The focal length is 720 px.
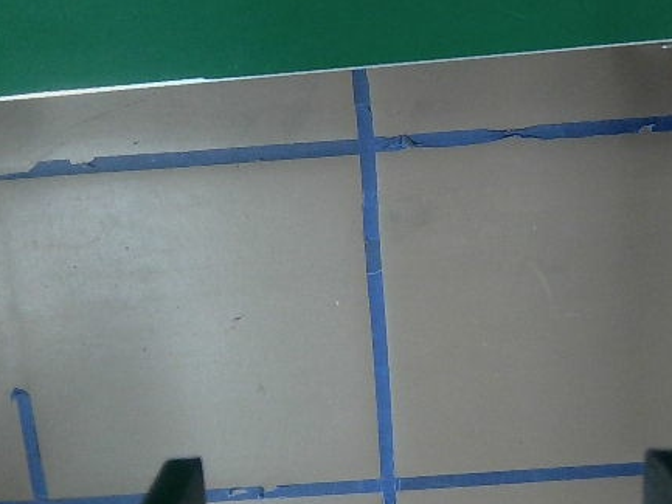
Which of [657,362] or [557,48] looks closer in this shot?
[557,48]

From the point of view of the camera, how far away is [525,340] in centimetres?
48.9

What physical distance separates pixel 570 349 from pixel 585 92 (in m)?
0.17

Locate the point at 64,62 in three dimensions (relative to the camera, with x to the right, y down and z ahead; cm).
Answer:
(-14.4, -10.1, 38.4)

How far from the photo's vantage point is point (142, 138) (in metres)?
0.47

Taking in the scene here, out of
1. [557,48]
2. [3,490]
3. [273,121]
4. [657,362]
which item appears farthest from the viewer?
[3,490]

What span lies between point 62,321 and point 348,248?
20.0 centimetres

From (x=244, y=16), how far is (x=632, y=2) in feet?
0.66

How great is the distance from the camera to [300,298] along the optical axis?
0.49 m

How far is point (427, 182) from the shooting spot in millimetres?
464

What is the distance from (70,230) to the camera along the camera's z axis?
0.48m

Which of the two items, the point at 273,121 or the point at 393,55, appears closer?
the point at 393,55

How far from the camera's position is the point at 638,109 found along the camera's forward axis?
446 mm

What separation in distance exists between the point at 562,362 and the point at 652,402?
0.230 ft

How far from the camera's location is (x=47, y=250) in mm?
488

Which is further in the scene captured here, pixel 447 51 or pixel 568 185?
pixel 568 185

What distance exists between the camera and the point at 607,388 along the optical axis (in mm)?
495

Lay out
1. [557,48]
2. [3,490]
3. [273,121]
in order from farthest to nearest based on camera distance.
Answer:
[3,490], [273,121], [557,48]

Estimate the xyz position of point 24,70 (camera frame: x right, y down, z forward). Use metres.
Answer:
(-0.166, -0.097, 0.386)

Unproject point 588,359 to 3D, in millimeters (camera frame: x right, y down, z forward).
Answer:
(172, 73, 490)

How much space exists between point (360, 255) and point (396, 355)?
75 millimetres

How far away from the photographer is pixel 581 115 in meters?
0.45

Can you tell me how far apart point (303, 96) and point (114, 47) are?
0.12m
